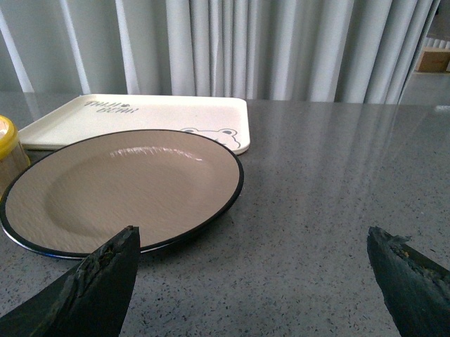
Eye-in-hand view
Q1. left/right distance from the fingertips to the round brown black-rimmed plate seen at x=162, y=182
Report lengths in cm. Count left as positive.
A1. +8.2

Q2. The round brown black-rimmed plate: how far in front of the fingers, along the direction the hand points (cm)?
A2. 20.0

